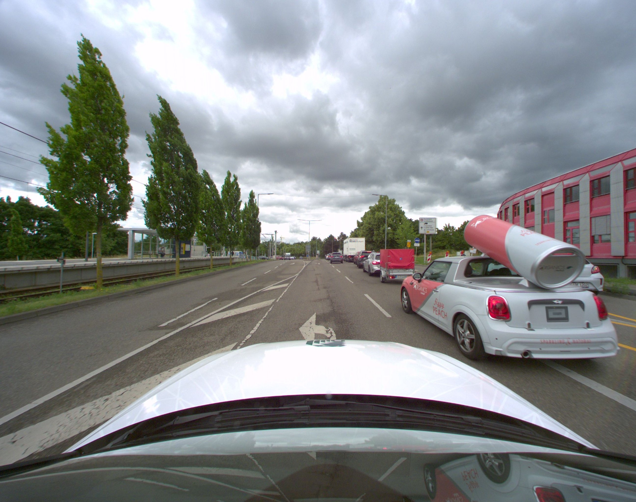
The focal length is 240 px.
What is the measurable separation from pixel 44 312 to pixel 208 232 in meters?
14.1

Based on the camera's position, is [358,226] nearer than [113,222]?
No

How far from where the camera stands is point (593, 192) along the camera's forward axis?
58.8 feet

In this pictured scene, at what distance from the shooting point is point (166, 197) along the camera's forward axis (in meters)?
13.6

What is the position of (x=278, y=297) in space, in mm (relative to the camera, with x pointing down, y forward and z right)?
(1574, 7877, -1468)

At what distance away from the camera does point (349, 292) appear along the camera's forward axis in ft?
28.9

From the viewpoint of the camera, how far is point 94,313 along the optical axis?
609 centimetres

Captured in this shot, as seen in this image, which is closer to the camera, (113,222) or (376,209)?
(113,222)

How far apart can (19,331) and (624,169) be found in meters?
29.3

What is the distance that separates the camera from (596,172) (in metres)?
17.7

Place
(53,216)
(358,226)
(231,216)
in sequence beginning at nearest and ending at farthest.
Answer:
(231,216) → (53,216) → (358,226)

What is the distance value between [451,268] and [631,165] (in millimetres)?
21960

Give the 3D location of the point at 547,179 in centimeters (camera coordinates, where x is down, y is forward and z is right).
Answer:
(-650, 2245, 2119)

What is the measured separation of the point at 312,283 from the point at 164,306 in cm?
586

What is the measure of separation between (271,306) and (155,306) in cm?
342

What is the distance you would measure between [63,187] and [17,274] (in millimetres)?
7304

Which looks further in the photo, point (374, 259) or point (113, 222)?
point (374, 259)

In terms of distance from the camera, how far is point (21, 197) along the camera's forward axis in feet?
114

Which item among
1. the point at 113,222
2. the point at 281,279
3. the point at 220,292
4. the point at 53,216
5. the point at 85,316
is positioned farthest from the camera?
the point at 53,216

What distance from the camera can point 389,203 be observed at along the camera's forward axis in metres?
45.6

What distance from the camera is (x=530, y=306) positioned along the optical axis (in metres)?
2.96

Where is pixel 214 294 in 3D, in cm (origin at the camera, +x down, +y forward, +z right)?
(161, 860, -390)

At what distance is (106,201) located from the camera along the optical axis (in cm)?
881
